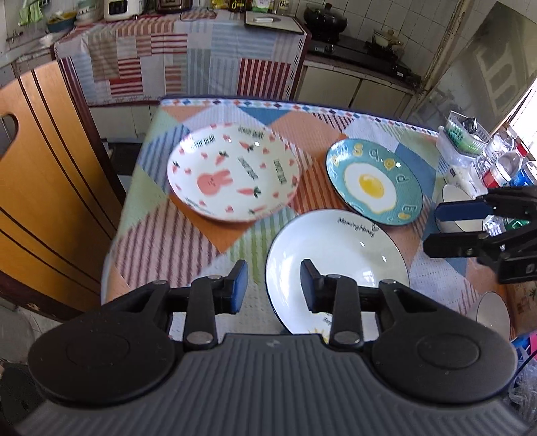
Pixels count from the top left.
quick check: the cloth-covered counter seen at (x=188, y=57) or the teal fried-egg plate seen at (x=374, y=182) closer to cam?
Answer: The teal fried-egg plate.
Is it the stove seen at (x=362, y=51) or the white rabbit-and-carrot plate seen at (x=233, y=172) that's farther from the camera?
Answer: The stove.
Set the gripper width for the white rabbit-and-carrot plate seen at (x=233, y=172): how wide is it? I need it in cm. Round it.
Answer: 20 centimetres.
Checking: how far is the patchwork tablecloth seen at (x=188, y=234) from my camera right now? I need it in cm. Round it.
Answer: 32 centimetres.
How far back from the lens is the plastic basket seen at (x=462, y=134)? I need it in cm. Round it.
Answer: 47 centimetres.
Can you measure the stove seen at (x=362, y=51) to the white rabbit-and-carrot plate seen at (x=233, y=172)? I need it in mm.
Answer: 1274 millimetres.
